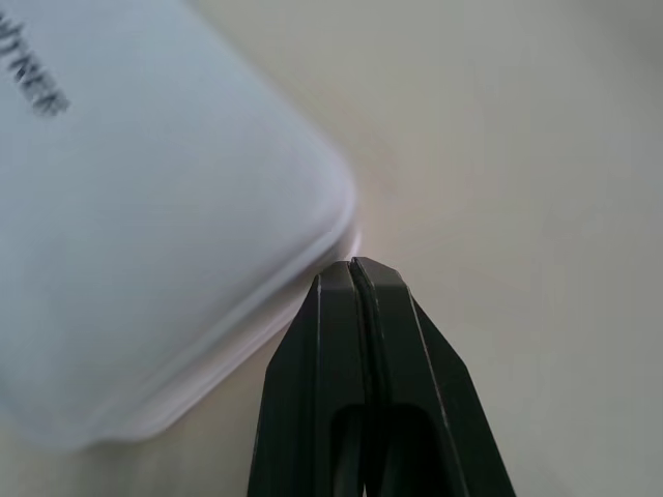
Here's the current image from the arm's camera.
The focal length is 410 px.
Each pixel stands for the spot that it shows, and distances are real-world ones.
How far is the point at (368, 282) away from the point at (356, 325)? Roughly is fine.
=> approximately 1 cm
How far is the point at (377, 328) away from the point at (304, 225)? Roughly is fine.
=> approximately 3 cm
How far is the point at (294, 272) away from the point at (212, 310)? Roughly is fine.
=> approximately 2 cm
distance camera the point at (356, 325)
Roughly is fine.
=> approximately 7 cm
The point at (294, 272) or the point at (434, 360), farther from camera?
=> the point at (294, 272)
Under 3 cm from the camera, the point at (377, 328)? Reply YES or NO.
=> NO
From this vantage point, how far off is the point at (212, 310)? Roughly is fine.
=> approximately 8 cm
